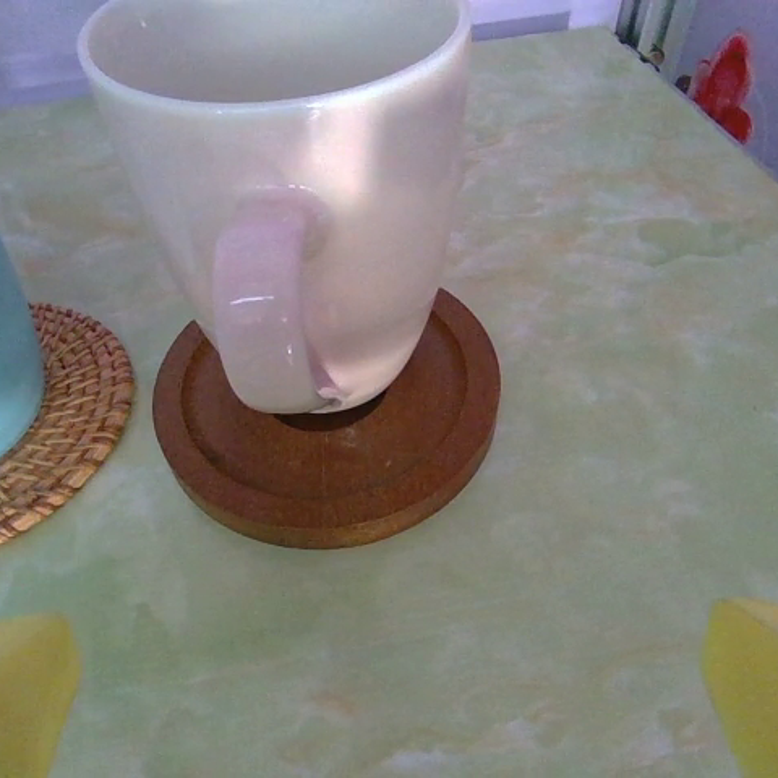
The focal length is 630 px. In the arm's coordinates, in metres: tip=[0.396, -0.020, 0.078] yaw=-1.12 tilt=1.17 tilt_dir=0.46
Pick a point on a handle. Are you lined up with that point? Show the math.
Handle: at (279, 226)
Where the gripper would land, going straight down: (401, 746)
Error right in the picture ~ -0.016 m
Error up in the picture ~ 0.061 m
Picture right, in the arm's axes = (cos(yaw), sin(yaw)) = (cos(-1.12), sin(-1.12)) = (0.436, -0.900)
Picture up, in the arm's axes = (-sin(yaw), cos(yaw)) = (0.900, 0.436)
Move = error right * picture right + error up * picture up = -0.016 * (0.436, -0.900) + 0.061 * (0.900, 0.436) = (0.048, 0.041) m
New position = tip + move = (0.396, -0.020) + (0.048, 0.041) = (0.444, 0.021) m
Distance to move = sqrt(0.048**2 + 0.041**2) = 0.063 m
Lined up (within 0.02 m)? 0.063 >= 0.02, so no
